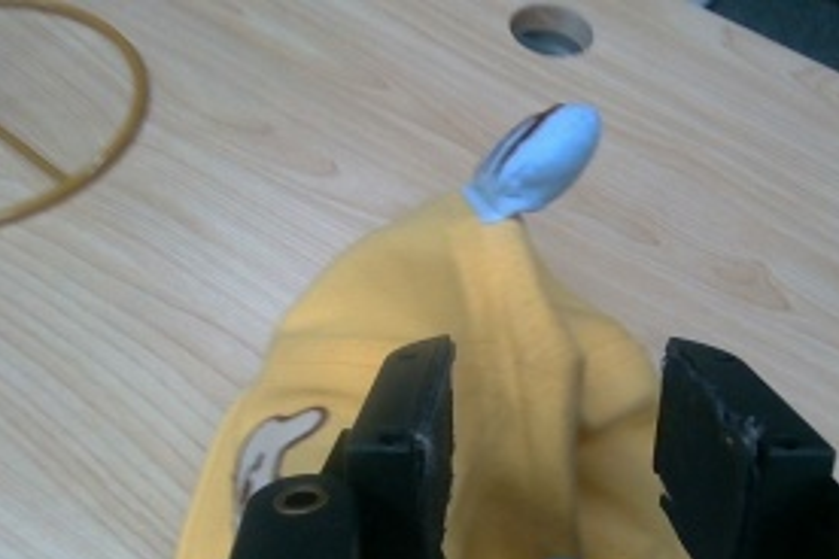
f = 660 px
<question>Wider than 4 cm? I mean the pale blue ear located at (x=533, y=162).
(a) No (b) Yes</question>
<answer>(a) No</answer>
